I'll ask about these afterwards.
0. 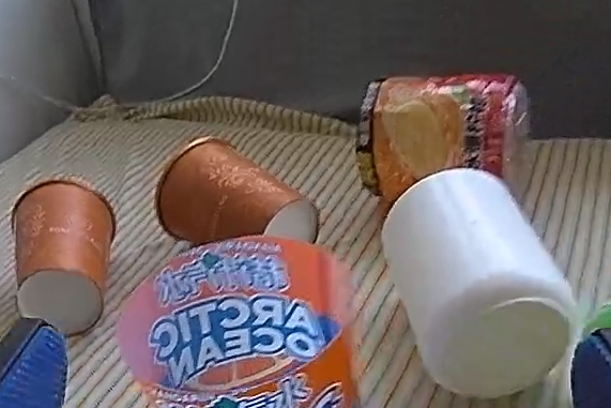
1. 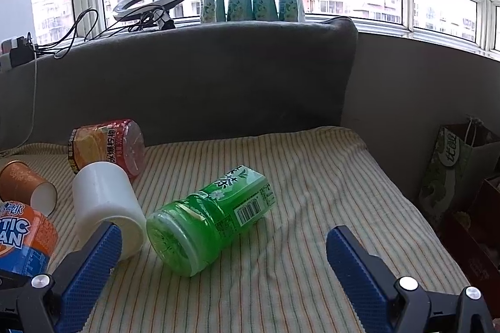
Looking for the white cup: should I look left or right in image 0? right
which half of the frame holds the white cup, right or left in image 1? left
